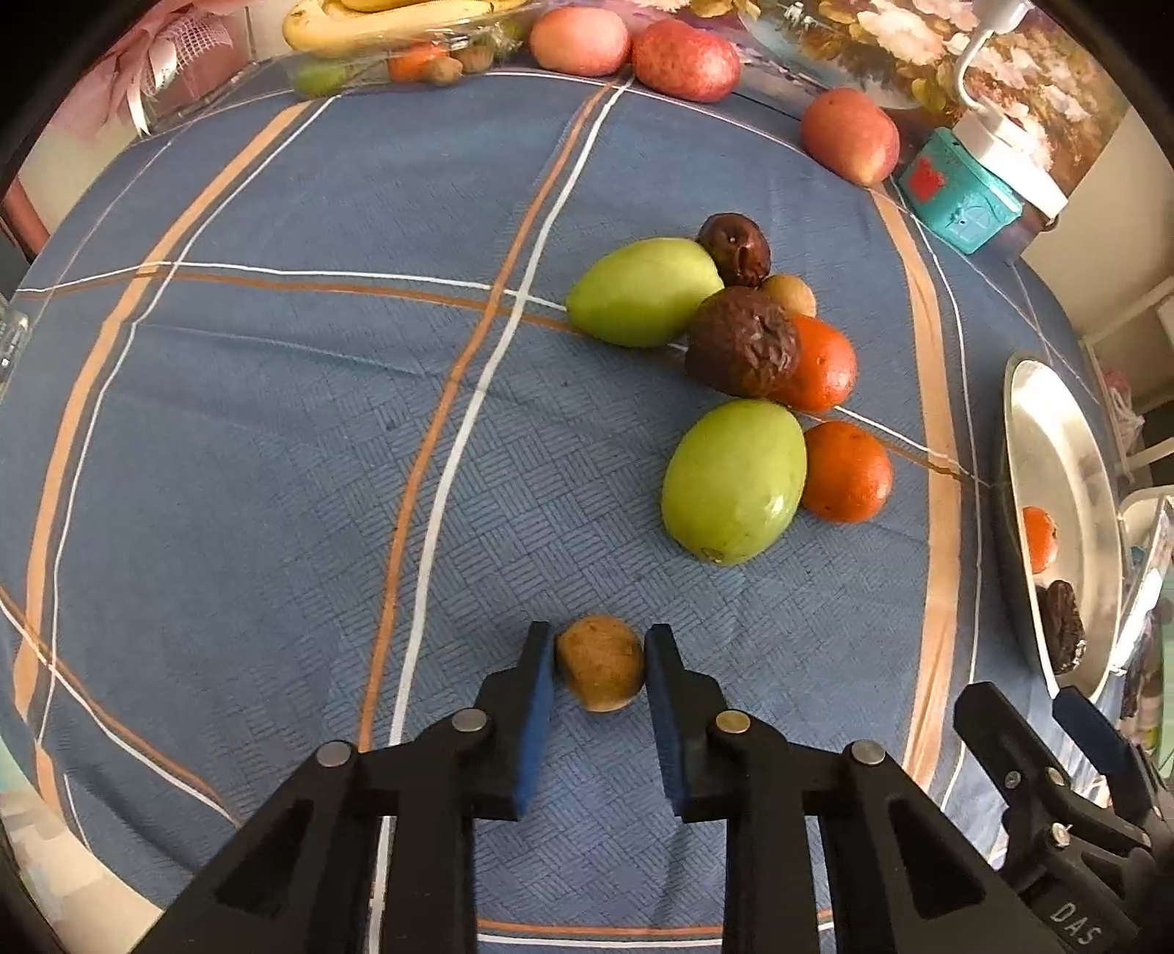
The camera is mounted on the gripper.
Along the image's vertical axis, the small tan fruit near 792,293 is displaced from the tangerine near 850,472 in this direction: up.
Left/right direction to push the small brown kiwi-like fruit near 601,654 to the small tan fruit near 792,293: right.
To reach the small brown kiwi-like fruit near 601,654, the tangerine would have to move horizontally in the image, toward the left.
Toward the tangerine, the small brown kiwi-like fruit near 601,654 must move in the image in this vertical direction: up.
